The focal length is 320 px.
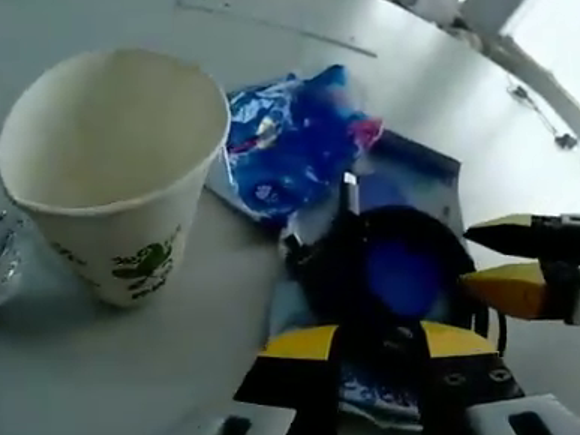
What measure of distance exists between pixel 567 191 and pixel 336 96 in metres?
0.548

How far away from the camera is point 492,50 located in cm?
170.2

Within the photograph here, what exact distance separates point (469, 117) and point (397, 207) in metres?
0.354

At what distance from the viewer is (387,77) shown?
1.234 feet

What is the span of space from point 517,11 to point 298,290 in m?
2.930

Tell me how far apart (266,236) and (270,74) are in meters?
0.172

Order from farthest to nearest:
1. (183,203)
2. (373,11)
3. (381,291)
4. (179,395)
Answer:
(373,11) > (381,291) > (179,395) > (183,203)

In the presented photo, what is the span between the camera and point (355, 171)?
214 mm

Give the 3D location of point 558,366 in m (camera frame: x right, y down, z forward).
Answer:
(0.206, 0.132, 0.169)

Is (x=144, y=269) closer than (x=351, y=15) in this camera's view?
Yes

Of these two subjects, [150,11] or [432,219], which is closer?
[432,219]

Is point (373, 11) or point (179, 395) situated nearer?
point (179, 395)

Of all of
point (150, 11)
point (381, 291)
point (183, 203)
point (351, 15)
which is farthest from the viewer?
point (351, 15)

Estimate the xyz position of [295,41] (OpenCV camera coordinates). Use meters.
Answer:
(-0.002, -0.208, 0.340)

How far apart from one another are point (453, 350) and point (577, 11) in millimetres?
2795

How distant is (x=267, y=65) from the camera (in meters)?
0.278

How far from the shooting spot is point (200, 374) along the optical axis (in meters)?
0.116

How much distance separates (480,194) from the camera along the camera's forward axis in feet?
0.916

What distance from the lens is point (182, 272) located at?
140 millimetres

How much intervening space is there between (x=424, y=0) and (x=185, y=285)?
7.465 feet

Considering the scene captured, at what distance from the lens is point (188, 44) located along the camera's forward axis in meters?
0.255

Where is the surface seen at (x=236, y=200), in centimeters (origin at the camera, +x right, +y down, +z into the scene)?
(-2.6, -0.8, 15.3)

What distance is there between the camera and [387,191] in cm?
20.8
